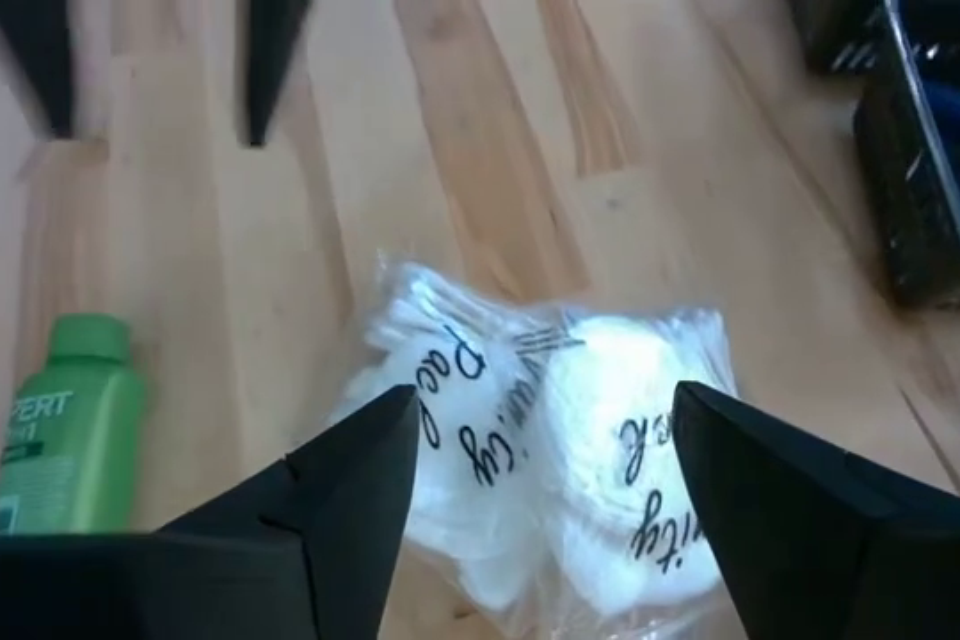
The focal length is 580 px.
The off-center distance of the black basket at 943,274 from the gripper centerline is 0.12 m to the right.
The left/right displacement of the green bottle at 66,479 relative to the tool tip is 0.14 m to the left.
The vertical component of the green bottle at 66,479's offset from the gripper axis, in the wrist image, is 0.05 m down.
Ignoring sideways offset, the green bottle at 66,479 is ahead of the fingertips along the gripper's pointing direction by 0.04 m.
